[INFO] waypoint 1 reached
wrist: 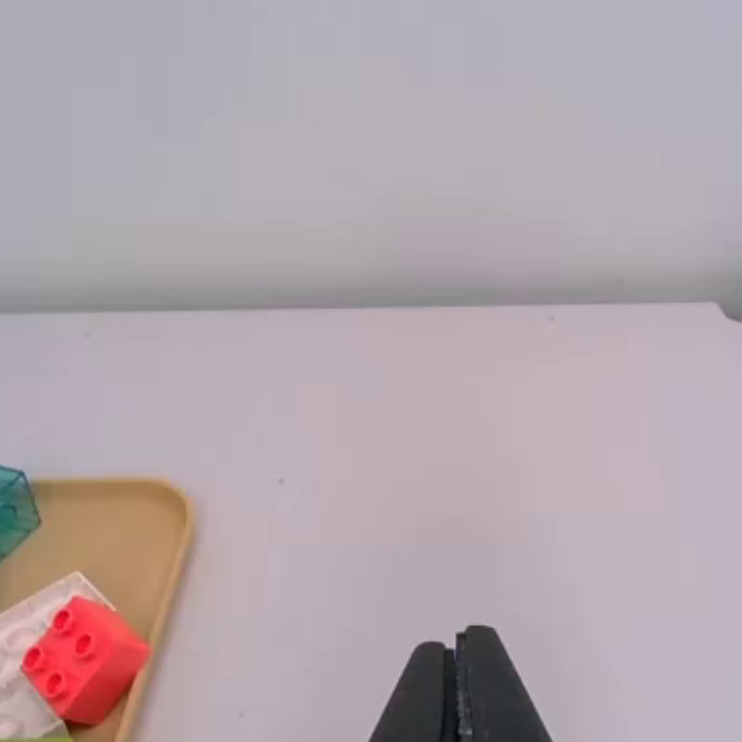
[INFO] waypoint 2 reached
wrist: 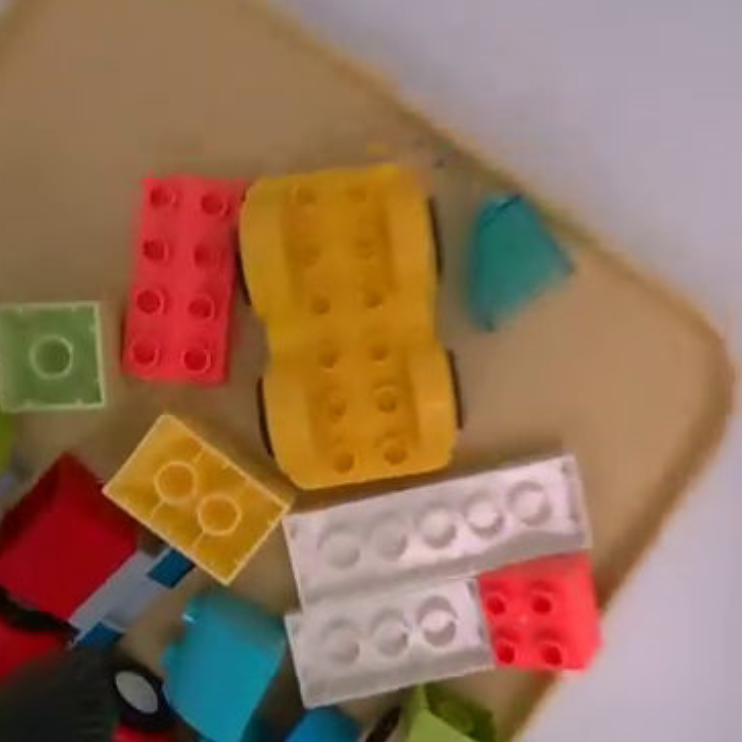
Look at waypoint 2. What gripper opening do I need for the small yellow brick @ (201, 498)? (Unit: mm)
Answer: approximately 50 mm
